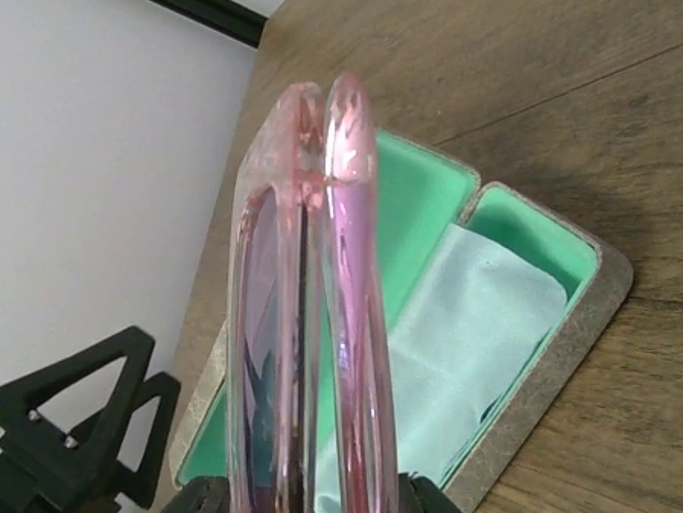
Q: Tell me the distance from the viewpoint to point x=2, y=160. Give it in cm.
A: around 60.2 cm
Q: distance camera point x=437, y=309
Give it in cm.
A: around 21.2 cm
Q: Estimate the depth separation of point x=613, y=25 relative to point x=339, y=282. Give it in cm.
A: around 11.2 cm
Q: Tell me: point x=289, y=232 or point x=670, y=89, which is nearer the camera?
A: point x=289, y=232
